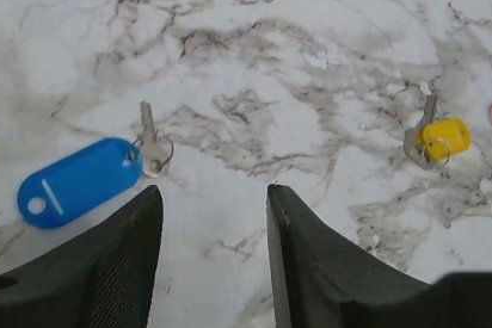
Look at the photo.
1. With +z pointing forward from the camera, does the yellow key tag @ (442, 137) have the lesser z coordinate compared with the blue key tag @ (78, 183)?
No
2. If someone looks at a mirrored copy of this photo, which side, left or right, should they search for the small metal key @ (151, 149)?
Right
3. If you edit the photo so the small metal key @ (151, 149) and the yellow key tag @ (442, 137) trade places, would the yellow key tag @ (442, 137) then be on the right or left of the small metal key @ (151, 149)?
Left
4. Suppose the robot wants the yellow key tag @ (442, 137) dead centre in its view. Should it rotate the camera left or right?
Right
